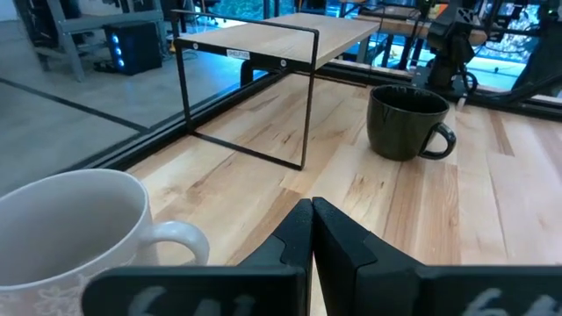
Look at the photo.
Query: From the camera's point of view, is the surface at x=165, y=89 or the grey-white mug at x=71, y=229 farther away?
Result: the surface at x=165, y=89
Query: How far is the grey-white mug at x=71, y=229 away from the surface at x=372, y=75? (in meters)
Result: 0.72 m
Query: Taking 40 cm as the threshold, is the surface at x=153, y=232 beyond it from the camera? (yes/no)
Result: no
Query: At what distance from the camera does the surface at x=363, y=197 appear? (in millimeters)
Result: 358 mm
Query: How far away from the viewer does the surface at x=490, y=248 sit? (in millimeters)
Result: 299 mm
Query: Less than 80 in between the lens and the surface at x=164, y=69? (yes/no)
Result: no
